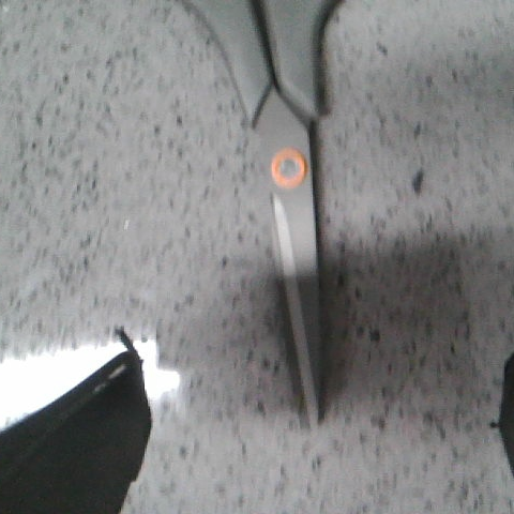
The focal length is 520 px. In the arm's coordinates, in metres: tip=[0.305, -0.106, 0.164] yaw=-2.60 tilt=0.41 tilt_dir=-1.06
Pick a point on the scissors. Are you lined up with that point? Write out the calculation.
Scissors: pixel (269, 38)
Spot straight below the gripper: (330, 351)
Offset right in the image ≈ -0.017 m
Offset up in the image ≈ 0.099 m
Image right, in the arm's axes = (cos(yaw), sin(yaw)) = (cos(-2.60), sin(-2.60)) = (-0.857, -0.516)
Image up, in the arm's axes = (-sin(yaw), cos(yaw)) = (0.516, -0.857)
Move = offset right × image right + offset up × image up = -0.017 × (-0.857, -0.516) + 0.099 × (0.516, -0.857) = (0.066, -0.076) m
New position = tip + move = (0.305, -0.106) + (0.066, -0.076) = (0.371, -0.182) m
Length of the move = √(0.066² + (-0.076)²) = 0.101 m
Lined up (within 0.02 m)? 0.101 ≥ 0.02, so no
